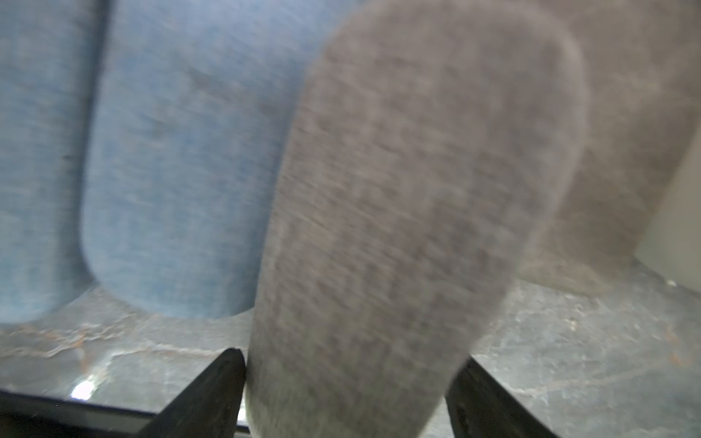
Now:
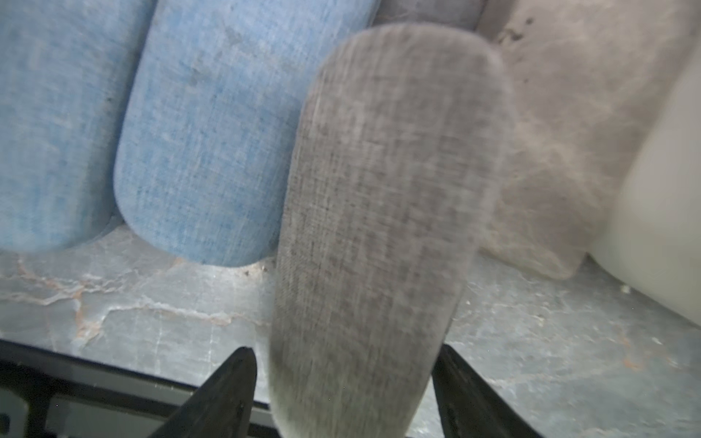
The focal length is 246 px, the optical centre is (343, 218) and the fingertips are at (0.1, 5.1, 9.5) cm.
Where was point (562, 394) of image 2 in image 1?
[600, 398]
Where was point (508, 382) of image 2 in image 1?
[538, 391]
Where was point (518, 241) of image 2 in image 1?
[545, 257]
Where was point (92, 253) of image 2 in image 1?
[86, 302]
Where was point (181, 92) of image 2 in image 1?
[144, 147]
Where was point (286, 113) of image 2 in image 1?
[269, 159]
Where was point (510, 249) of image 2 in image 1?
[536, 268]
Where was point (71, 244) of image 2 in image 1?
[55, 309]
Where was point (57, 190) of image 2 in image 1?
[28, 261]
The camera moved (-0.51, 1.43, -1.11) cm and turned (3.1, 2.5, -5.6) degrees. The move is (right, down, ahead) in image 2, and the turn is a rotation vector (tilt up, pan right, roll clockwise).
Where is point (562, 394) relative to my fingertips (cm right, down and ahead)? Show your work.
Match in image 1: (600, 398)
Lens distortion: small
Corrected for the turn = (600, 398) rotated by (-3.1, -2.5, 5.6) degrees = (570, 435)
Parallax in y = 435 − 394 = 41 px
Pixels from centre = 435 − 218 = 217 px
Depth = (focal length × move down − pixels from centre × move ahead) / parallax = (246 × 1.43 − 217 × (-1.11)) / 41 = (351.78 − (-240.87)) / 41 = 592.65 / 41 = 14.5 cm
Right of the camera ≈ 12.9 cm
Down from the camera ≈ 9.7 cm
Offset = (right, down, depth) − fingertips = (12.9, 9.7, 14.5) − (0.1, 5.1, 9.5) = (12.8, 4.6, 5.0) cm
Would the fingertips close on that exact spot? no
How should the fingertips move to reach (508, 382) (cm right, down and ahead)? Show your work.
Match in image 1: (538, 391)
Lens distortion: small
Corrected for the turn = (538, 391) rotated by (-3.1, -2.5, 5.6) degrees = (510, 424)
Parallax in y = 424 − 382 = 42 px
Pixels from centre = 424 − 218 = 206 px
Depth = (focal length × move down − pixels from centre × move ahead) / parallax = (246 × 1.43 − 206 × (-1.11)) / 42 = (351.78 − (-228.66)) / 42 = 580.44 / 42 = 13.8 cm
Right of the camera ≈ 9.3 cm
Down from the camera ≈ 8.6 cm
Offset = (right, down, depth) − fingertips = (9.3, 8.6, 13.8) − (0.1, 5.1, 9.5) = (9.2, 3.5, 4.3) cm
Would the fingertips close on that exact spot? no
